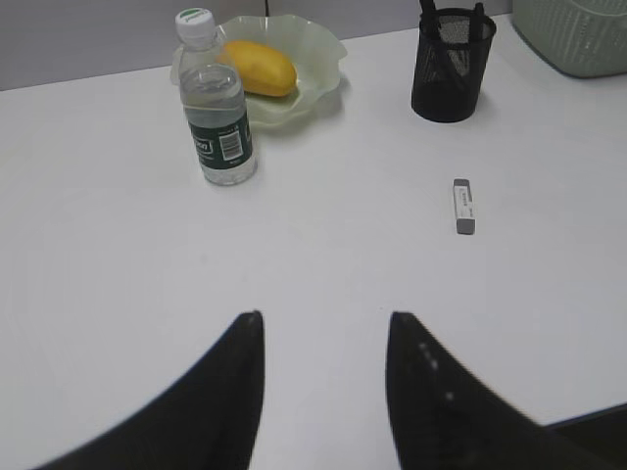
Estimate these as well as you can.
### What planar nudge makes the fingers point straight at the bottle, in cm? Just the number. Use signs: + is right and down.
(-9.4, -3.2)

### Tell me how much farther the gripper must advance to line up with the bottle. (Unit: cm) Just the number.
33.0

